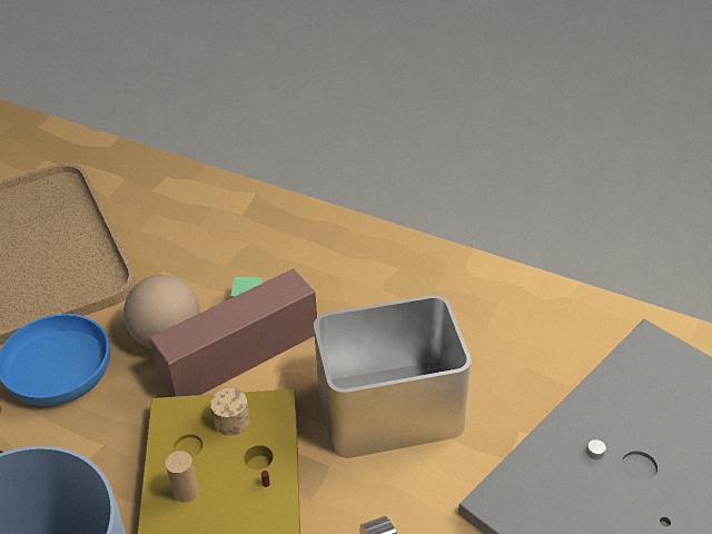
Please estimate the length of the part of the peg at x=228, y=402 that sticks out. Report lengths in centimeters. 2.0
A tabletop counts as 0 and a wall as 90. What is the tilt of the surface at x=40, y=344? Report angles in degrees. 1
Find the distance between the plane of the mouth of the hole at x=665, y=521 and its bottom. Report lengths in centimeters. 0.5
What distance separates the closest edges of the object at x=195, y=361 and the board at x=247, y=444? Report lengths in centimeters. 0.4
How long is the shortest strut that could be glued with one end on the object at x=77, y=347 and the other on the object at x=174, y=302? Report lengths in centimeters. 1.5
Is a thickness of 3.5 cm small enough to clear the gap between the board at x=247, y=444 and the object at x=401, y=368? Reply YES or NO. NO
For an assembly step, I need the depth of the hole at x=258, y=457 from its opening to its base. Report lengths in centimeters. 1.2
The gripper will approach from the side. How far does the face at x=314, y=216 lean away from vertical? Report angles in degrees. 90
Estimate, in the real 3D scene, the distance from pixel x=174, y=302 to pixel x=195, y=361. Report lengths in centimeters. 5.0
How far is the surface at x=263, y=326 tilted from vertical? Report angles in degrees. 0
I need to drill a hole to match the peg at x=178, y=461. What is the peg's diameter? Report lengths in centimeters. 1.6
